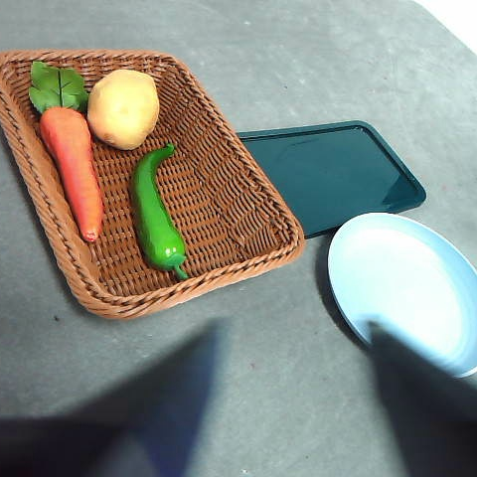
If someone who confuses left with right were asked to point at the object on the right here, which would they point at, the orange carrot or the green pepper @ (153, 213)?
(A) the orange carrot
(B) the green pepper
Answer:
(A)
To close up the packing gap between the gripper and the yellow-brown potato, which direction should the yellow-brown potato be pushed, as seen from the camera, right or left?
(A) right
(B) left
Answer:
(A)
Swinging the camera left or right: which one points it more away from the yellow-brown potato?
(A) right
(B) left
Answer:
(A)
From which side of the photo should a sideways-moving cover start so that the green pepper @ (153, 213) stays visible longer than the orange carrot, left or right?
(A) right
(B) left
Answer:
(B)
Which has less clearance from the photo's top edge, the green pepper @ (153, 213) or the yellow-brown potato?
(A) the green pepper
(B) the yellow-brown potato
Answer:
(B)
